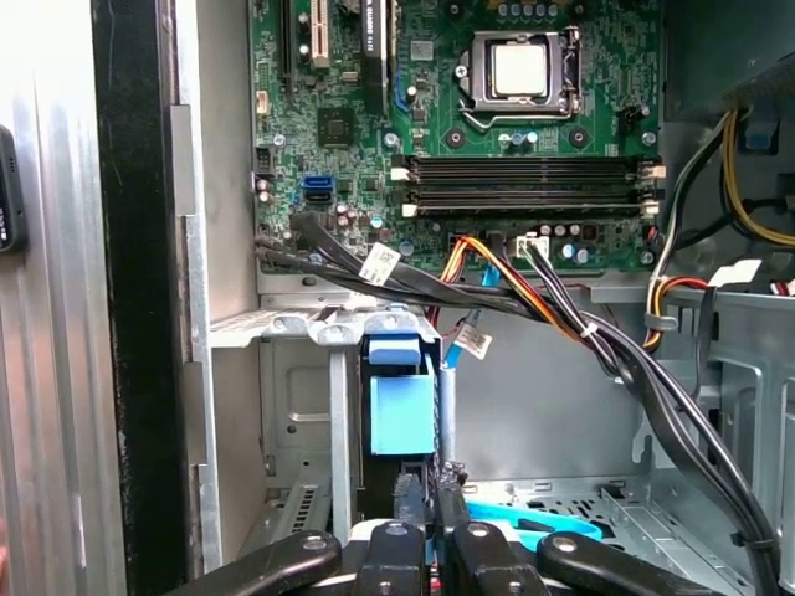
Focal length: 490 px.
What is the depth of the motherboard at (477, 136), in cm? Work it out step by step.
Physical size: about 24.1 cm
Edges: (255, 136), (656, 136)
Size in the image = 656 - 255 = 401 px
Depth = focal length * physical size / size in the image = 490 * 24.1 / 401 = 29.4 cm
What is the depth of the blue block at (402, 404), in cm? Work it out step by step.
Physical size: about 2.6 cm
Edges: (402, 376), (402, 453)
Size in the image = 453 - 376 = 77 px
Depth = focal length * physical size / size in the image = 490 * 2.6 / 77 = 16.5 cm
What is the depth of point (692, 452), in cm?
20.5
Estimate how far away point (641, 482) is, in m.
0.327
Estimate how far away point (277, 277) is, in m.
0.303
